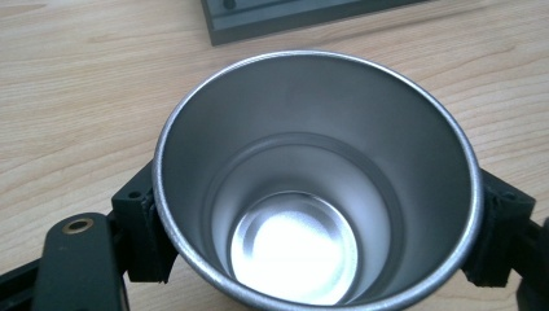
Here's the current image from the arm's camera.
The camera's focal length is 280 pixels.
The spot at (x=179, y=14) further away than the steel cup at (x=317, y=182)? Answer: yes
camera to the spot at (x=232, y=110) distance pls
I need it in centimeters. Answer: roughly 9.6 cm
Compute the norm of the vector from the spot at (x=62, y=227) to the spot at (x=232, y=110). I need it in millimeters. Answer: roughly 57 mm
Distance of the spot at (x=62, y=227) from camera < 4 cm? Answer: no
